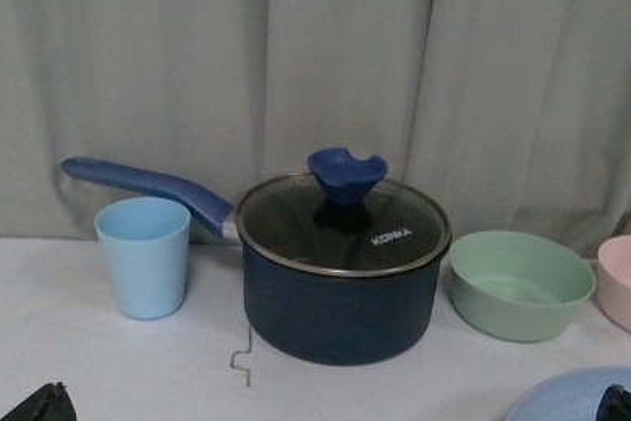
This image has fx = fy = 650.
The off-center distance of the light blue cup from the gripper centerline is 4 inches to the left.
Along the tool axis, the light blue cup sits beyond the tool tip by 15 inches.
